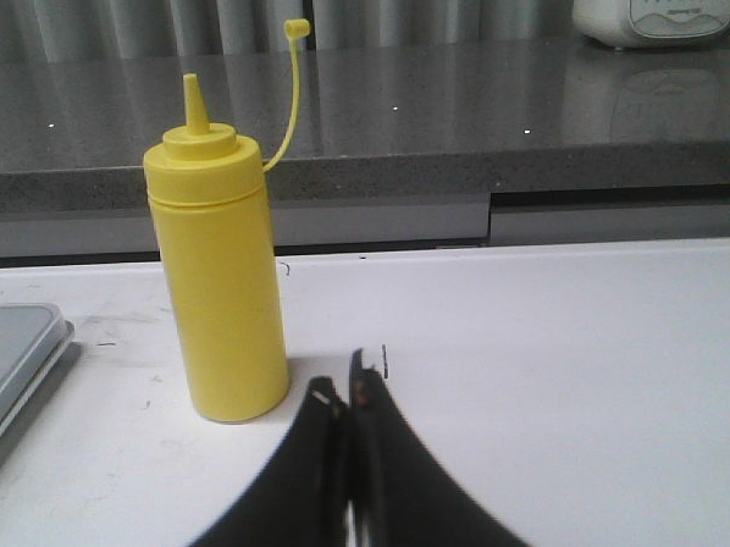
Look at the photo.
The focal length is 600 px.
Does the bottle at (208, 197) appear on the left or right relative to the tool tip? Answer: Should be left.
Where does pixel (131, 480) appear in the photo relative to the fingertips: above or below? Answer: In the photo, pixel (131, 480) is below the fingertips.
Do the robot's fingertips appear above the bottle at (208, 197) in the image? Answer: No.
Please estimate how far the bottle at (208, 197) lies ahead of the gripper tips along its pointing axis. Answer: About 193 millimeters, forward only.
